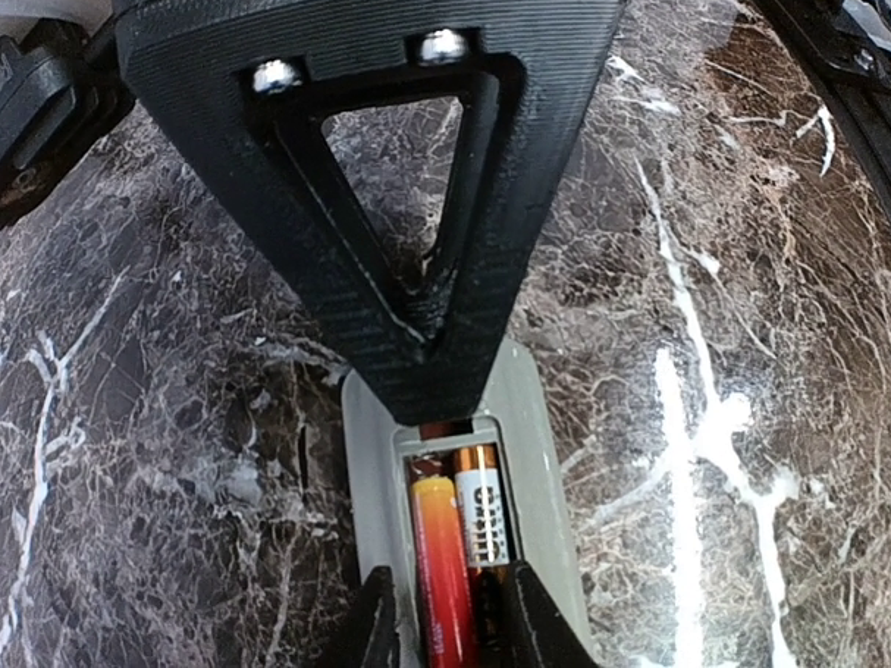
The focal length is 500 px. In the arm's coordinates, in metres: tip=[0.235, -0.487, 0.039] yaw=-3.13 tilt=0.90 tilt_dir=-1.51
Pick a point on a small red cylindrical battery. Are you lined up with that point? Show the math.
Small red cylindrical battery: at (441, 546)
Spot straight below the gripper: (452, 584)
Offset right in the image: about -0.002 m
Offset up in the image: about 0.009 m
Image right, in the arm's axes = (cos(yaw), sin(yaw)) = (cos(-3.13), sin(-3.13)) = (-1.000, -0.012)
Image up, in the arm's axes = (-sin(yaw), cos(yaw)) = (0.012, -1.000)
Move = offset right * image right + offset up * image up = -0.002 * (-1.000, -0.012) + 0.009 * (0.012, -1.000) = (0.002, -0.009) m
Goal = tip + move = (0.235, -0.487) + (0.002, -0.009) = (0.237, -0.496) m
Distance to move = sqrt(0.002^2 + (-0.009)^2) = 0.009 m
Lined up (within 0.02 m)? 0.009 < 0.02, so yes
